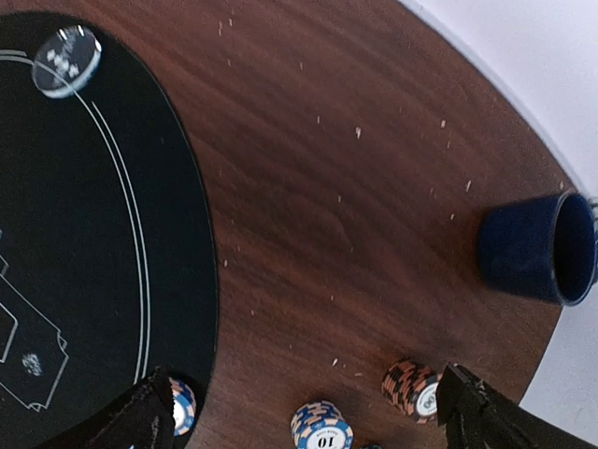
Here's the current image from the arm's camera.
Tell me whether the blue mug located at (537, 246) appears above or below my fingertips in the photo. In the photo, the blue mug located at (537, 246) is above the fingertips.
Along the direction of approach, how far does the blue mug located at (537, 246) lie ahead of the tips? The blue mug located at (537, 246) is 97 millimetres ahead.
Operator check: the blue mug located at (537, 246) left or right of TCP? Right, no doubt.
